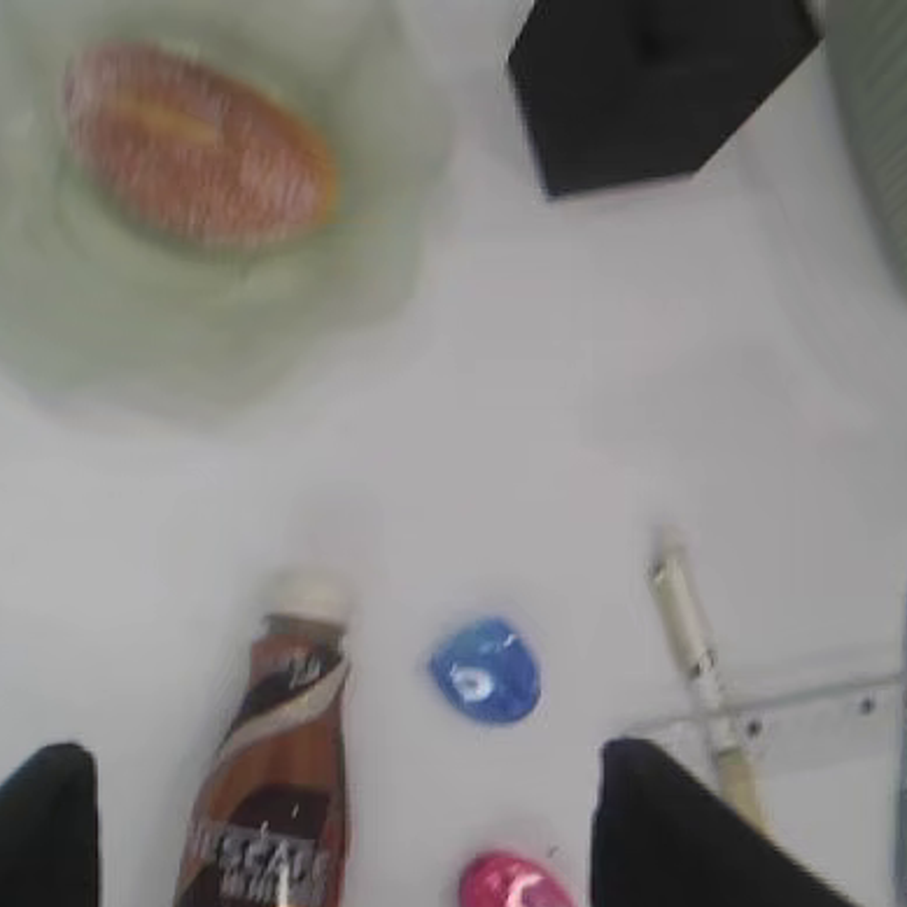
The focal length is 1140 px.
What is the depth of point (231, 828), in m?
0.385
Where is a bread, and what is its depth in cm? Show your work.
Pixel: (199, 157)
Endpoints: (65, 97), (333, 212)
Size in pixels = √((333 - 65)² + (212 - 97)²) = 292 px
True size ≈ 11.0 cm
Depth = focal length · true size / size in pixels = 1140 · 11.0 / 292 = 42.9 cm
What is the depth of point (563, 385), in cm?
48.7
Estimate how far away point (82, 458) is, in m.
0.457
